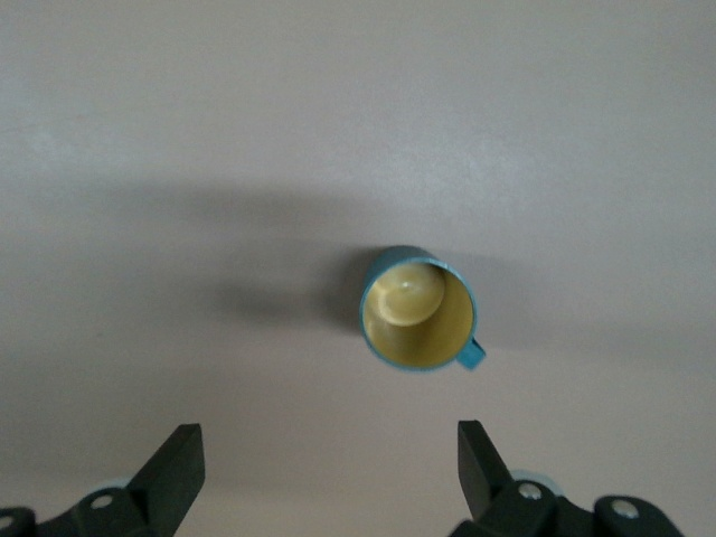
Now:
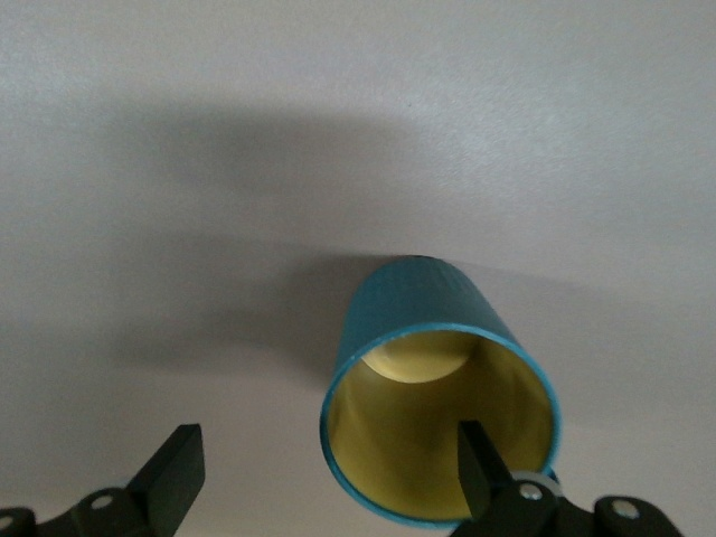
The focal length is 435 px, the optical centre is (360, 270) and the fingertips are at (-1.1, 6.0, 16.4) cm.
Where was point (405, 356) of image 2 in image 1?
[399, 307]
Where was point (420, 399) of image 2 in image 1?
[411, 329]
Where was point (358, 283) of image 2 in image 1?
[368, 263]
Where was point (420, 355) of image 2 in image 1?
[408, 305]
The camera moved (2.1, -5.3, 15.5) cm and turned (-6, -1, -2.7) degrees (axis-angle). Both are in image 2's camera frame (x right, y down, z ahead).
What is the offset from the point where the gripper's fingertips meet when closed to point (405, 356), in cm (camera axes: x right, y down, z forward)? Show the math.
Same point in image 1: (399, 307)
Lens distortion: small
Without the rotation = (399, 307) rotated by (6, 1, 2.7) degrees = (406, 263)
Shift in y = 263 − 356 = -93 px
Pixels from centre = 263 − 270 = -7 px
Depth = (focal length × move down − pixels from centre × move ahead) / shift = (435 × (-5.3) − (-7) × 15.5) / (-93) = (-2305.5 − (-108.5)) / (-93) = -2197 / (-93) = 23.6 cm
Right of the camera = (x − centre x) × depth / focal length = (405 − 360) × 23.6 / 435 = 2.4 cm
Down from the camera = (y − centre y) × depth / focal length = (356 − 270) × 23.6 / 435 = 4.7 cm
From the fingertips = (right, down, depth) − fingertips = (2.4, 4.7, 23.6) − (-1.1, 6.0, 16.4) = (3.5, -1.3, 7.2) cm
Is that point where the fingertips would close? no
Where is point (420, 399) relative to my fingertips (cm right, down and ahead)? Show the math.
Same point in image 1: (411, 329)
Lens distortion: small
Without the rotation = (411, 329) rotated by (6, 1, 2.7) degrees = (416, 286)
Shift in y = 286 − 399 = -113 px
Pixels from centre = 286 − 270 = 16 px
Depth = (focal length × move down − pixels from centre × move ahead) / shift = (435 × (-5.3) − 16 × 15.5) / (-113) = (-2305.5 − 248) / (-113) = -2553.5 / (-113) = 22.6 cm
Right of the camera = (x − centre x) × depth / focal length = (420 − 360) × 22.6 / 435 = 3.1 cm
Down from the camera = (y − centre y) × depth / focal length = (399 − 270) × 22.6 / 435 = 6.7 cm
From the fingertips = (right, down, depth) − fingertips = (3.1, 6.7, 22.6) − (-1.1, 6.0, 16.4) = (4.2, 0.7, 6.2) cm
Is that point where the fingertips would close? no
